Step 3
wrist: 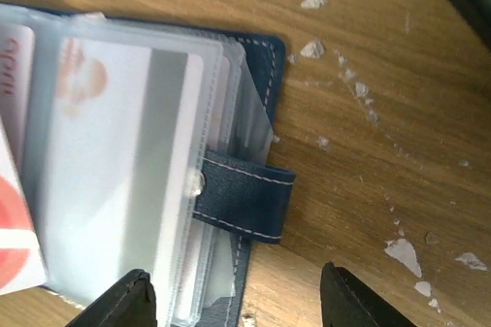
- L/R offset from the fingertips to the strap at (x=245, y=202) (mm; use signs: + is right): 2
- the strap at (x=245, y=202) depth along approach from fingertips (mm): 27
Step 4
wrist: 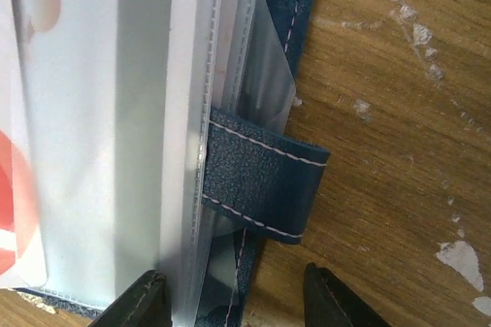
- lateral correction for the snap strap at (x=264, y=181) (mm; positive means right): 5
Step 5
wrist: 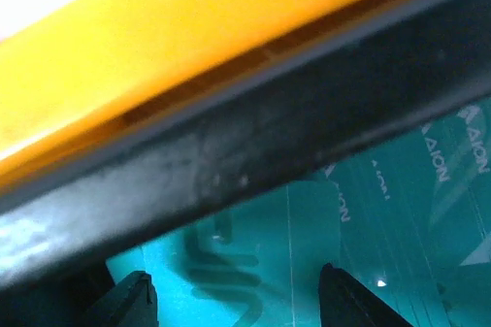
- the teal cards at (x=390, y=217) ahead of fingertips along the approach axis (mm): 8
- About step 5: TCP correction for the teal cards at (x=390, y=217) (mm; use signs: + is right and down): [38, -17]
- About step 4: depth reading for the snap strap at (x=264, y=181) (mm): 80
